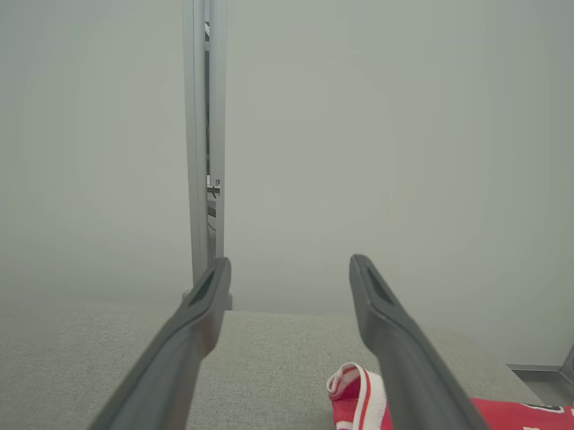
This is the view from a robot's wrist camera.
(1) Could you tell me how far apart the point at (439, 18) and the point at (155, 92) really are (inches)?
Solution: 21.5
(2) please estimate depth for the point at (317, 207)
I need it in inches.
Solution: 25.1
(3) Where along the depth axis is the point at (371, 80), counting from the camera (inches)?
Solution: 22.9
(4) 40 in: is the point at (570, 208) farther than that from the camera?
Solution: No
